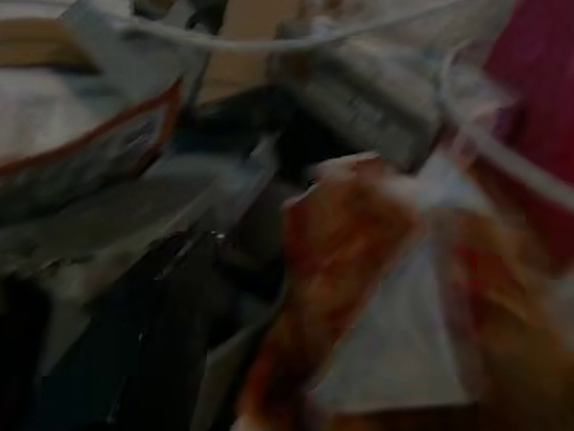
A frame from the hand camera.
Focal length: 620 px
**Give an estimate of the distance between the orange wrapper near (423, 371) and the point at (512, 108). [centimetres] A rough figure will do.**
13 centimetres

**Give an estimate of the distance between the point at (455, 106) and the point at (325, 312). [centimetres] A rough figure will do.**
11 centimetres

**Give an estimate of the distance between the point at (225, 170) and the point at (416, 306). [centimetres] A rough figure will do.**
11 centimetres

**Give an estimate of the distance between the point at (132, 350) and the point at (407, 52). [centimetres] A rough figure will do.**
17 centimetres

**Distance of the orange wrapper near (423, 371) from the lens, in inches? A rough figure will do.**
4 inches

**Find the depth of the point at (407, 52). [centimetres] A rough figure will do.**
22 centimetres

